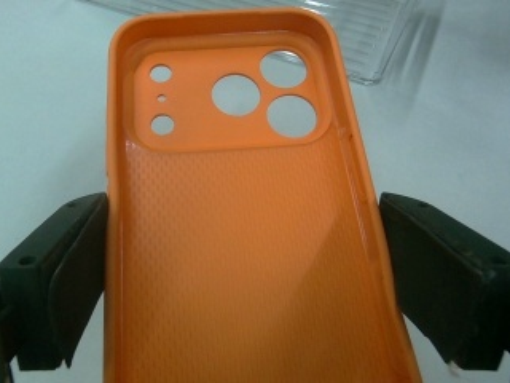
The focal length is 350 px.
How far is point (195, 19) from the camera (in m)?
0.102
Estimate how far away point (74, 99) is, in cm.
21.5
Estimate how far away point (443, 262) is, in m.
0.066
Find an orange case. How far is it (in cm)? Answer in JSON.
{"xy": [249, 289], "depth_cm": 8.7}
